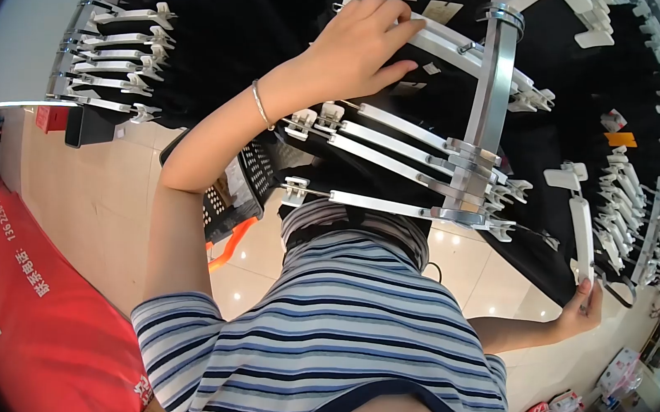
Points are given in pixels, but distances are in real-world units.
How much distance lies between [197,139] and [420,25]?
0.835 ft

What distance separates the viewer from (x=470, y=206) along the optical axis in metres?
0.167

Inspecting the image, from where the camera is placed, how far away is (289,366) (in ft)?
0.533

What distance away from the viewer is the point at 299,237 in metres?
0.449

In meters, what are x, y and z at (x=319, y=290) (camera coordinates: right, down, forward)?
(-0.010, 0.077, 0.226)

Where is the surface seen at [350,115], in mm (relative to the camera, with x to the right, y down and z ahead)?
(21, -94, 253)

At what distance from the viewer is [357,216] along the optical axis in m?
0.424

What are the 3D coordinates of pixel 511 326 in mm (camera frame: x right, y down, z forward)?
(303, 209, 313)

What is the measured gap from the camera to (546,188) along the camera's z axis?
240mm

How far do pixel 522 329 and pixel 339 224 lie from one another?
0.376 meters

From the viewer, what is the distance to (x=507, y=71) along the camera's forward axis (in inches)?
5.56

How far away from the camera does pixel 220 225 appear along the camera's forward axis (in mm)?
1137

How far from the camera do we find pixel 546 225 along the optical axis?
0.901 ft

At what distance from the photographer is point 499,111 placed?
0.149m

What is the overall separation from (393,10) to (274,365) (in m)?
0.304
